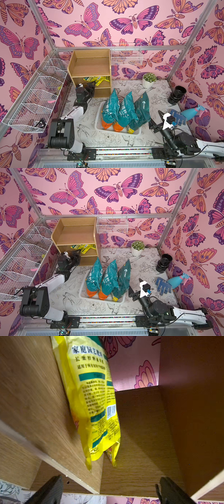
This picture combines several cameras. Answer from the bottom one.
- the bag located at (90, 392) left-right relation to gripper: left
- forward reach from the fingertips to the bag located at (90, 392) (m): 0.05
